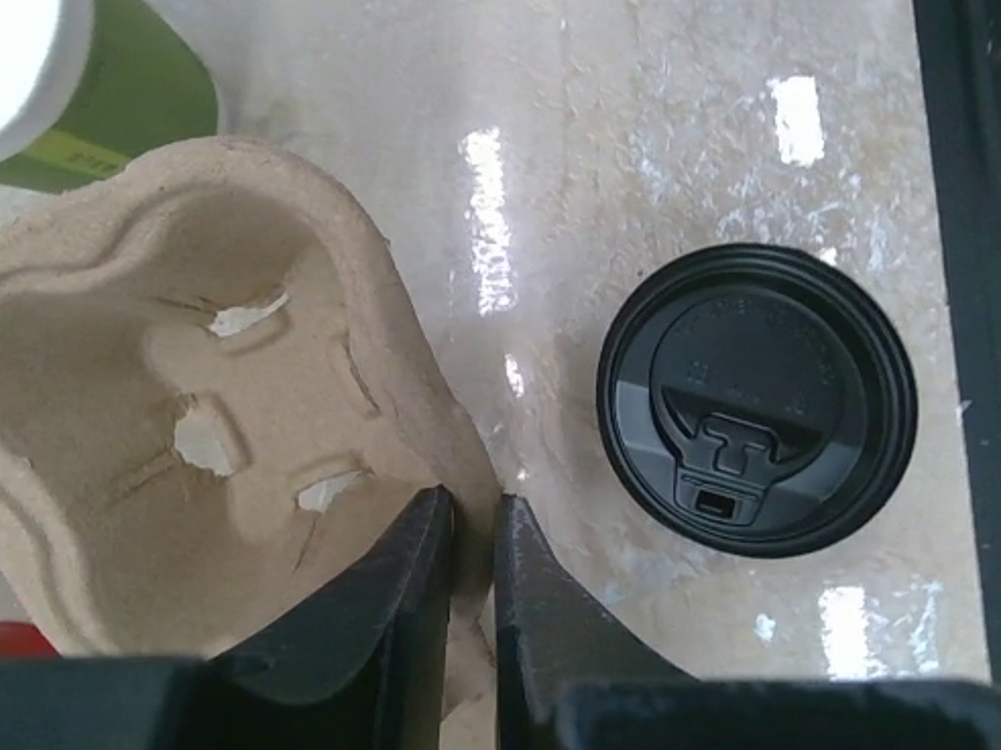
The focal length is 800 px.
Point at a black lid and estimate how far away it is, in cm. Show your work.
Location: (755, 375)
Opposite edges: (599, 400), (916, 400)
Size in pixels = 916 - 599 = 317 px
True size ≈ 9.2 cm
Depth = focal length · true size / size in pixels = 800 · 9.2 / 317 = 23.2 cm
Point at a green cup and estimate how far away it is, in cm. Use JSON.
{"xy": [13, 66], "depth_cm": 19.4}
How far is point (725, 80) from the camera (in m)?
0.277
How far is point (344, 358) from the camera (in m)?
0.179
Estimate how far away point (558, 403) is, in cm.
28.5
